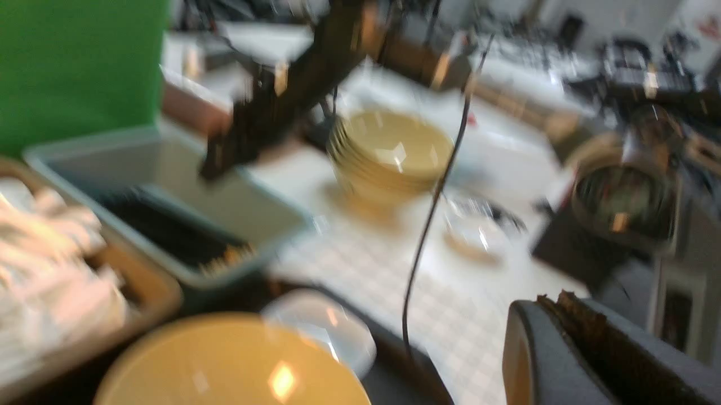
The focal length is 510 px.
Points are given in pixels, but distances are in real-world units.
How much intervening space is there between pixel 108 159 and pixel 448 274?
53.9cm

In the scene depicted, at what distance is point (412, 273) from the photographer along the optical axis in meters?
0.805

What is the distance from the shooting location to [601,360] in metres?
0.092

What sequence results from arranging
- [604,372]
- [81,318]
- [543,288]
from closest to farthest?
1. [604,372]
2. [81,318]
3. [543,288]

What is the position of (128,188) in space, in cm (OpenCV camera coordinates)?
(-33.4, -2.9, 72.8)

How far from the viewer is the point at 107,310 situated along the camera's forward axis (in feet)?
1.595

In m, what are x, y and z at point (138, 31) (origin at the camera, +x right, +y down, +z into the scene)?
(-0.283, -0.224, 0.645)

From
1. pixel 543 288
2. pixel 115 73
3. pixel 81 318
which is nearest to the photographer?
pixel 81 318

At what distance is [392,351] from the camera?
61.6 cm

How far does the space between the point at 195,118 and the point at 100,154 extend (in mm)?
292

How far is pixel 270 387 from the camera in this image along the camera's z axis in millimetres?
500

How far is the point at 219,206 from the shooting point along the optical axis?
73.8cm

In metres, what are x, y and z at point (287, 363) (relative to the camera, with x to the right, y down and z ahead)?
(-0.075, 0.154, 0.507)

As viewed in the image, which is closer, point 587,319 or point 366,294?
point 587,319

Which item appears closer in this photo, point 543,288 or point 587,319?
point 587,319

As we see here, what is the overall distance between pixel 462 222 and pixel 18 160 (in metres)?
0.718

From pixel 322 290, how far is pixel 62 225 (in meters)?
0.319

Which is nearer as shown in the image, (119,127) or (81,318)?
(81,318)

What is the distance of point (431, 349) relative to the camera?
2.211 ft

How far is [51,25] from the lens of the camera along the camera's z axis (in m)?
0.556

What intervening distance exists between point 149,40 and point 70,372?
428mm

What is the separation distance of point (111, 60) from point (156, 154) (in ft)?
0.490

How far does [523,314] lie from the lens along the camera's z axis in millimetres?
106
